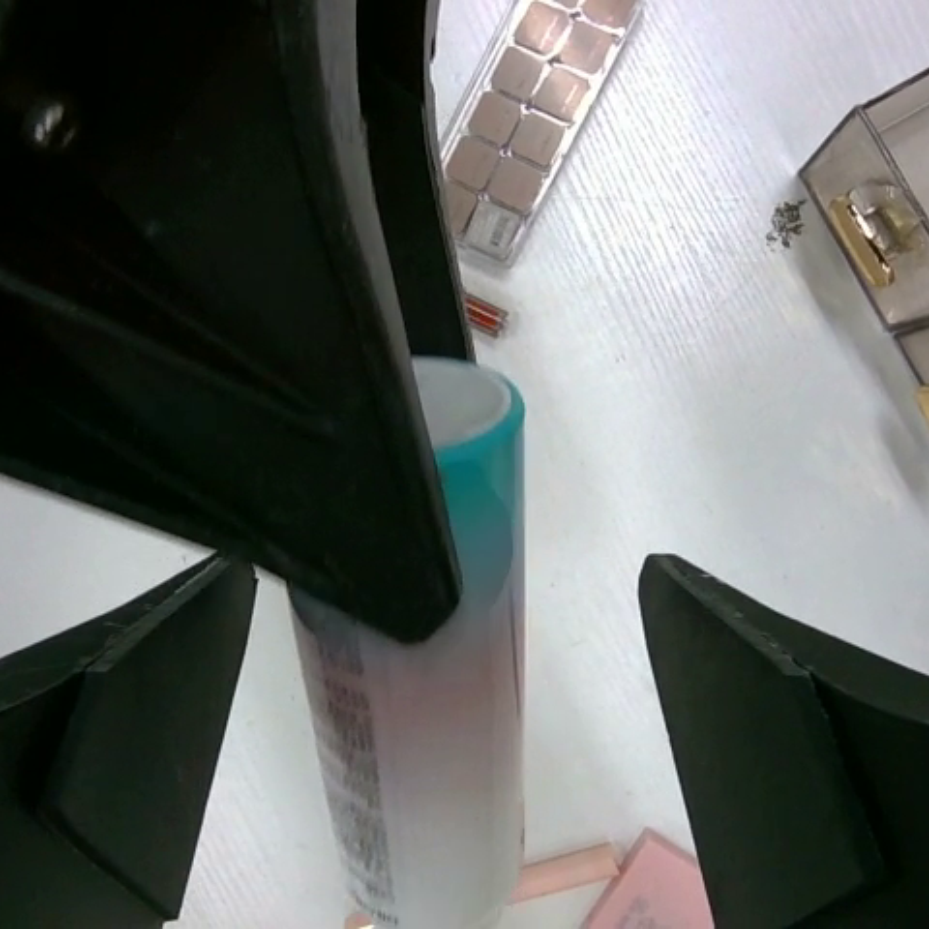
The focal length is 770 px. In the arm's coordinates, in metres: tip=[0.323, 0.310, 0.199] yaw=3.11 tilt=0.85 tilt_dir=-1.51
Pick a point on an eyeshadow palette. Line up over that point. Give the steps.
Eyeshadow palette: at (537, 86)
Spot straight below the gripper: (442, 567)
Error right in the image: about 0.018 m
Error up in the image: about 0.180 m
Image right, in the arm's axes = (cos(yaw), sin(yaw)) = (cos(3.11), sin(3.11)) = (-1.000, 0.032)
Image up, in the arm's axes = (-sin(yaw), cos(yaw)) = (-0.032, -1.000)
Move = error right * image right + error up * image up = 0.018 * (-1.000, 0.032) + 0.180 * (-0.032, -1.000) = (-0.024, -0.179) m
Target = tip + move = (0.323, 0.310) + (-0.024, -0.179) = (0.299, 0.131) m
Length of the move = sqrt((-0.024)^2 + (-0.179)^2) = 0.181 m
Lined up before the move (within 0.02 m)? 0.181 >= 0.02, so no
